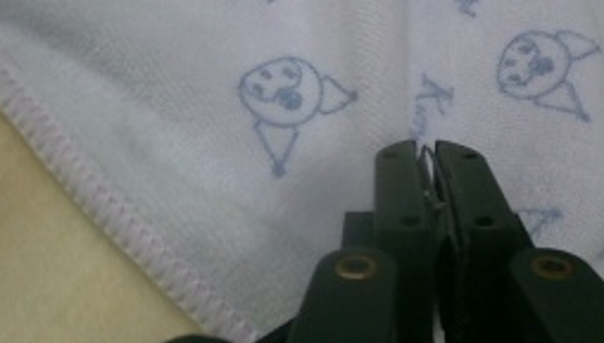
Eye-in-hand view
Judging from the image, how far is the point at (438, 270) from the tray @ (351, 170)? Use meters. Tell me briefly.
I can't see the tray here.
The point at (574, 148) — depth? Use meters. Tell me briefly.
It's roughly 0.142 meters from the lens.
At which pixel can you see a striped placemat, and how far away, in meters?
I can't see the striped placemat here.
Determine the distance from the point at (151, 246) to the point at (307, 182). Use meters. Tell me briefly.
0.035 meters or so.
